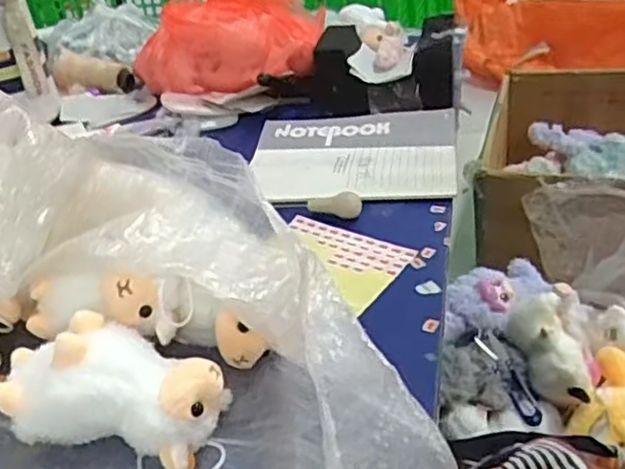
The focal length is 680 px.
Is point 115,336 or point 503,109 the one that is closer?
point 115,336

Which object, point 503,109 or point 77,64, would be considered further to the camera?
point 503,109

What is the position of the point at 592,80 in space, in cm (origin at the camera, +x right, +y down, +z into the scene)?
(59.4, -32.6, 142.4)

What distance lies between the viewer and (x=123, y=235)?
1.333 feet

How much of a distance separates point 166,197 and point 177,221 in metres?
0.024

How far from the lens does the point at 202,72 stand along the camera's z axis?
805mm

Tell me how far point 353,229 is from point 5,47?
457 millimetres

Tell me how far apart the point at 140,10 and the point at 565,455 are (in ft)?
3.250

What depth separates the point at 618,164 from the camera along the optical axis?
132.3cm

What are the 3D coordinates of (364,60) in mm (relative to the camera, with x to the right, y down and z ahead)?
(59, -193, 755)

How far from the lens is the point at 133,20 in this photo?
0.955m

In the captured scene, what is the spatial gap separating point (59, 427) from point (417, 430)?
0.195 m

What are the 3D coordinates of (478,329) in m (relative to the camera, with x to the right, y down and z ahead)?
(0.203, 0.115, 0.818)

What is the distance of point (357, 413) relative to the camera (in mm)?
360

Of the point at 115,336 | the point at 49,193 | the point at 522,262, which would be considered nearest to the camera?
the point at 115,336

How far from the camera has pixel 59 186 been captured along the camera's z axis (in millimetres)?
434

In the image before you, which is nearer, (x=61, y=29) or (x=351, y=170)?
(x=351, y=170)

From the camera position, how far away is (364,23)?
0.854 m

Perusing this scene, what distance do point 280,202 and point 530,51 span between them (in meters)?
1.685

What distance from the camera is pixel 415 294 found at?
0.485 metres

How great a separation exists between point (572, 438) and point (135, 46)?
748 mm

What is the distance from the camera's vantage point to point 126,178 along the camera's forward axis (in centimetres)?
45.4

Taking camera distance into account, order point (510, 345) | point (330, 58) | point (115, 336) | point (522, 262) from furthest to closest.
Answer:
point (522, 262) > point (510, 345) > point (330, 58) > point (115, 336)
